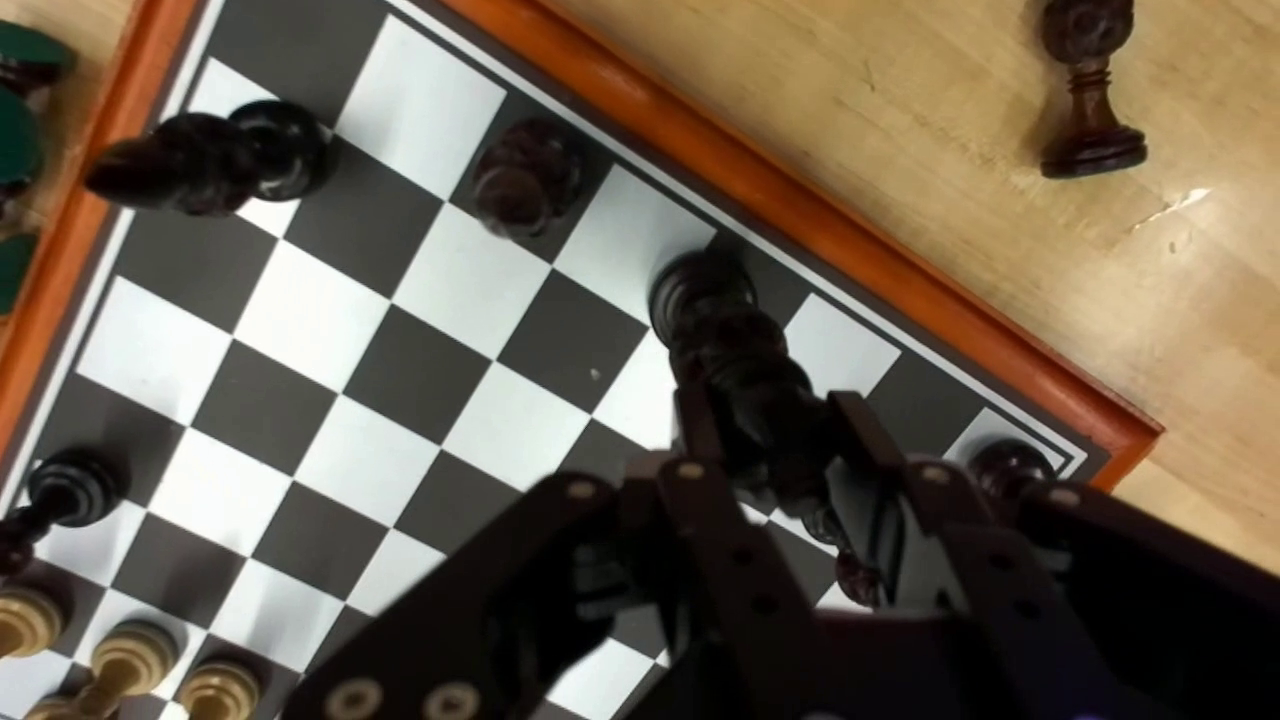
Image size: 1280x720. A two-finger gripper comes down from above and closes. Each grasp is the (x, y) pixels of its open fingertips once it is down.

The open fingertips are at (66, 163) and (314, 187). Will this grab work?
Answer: Yes

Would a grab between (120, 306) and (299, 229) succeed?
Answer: No

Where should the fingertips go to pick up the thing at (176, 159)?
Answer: [[99, 208], [285, 123]]

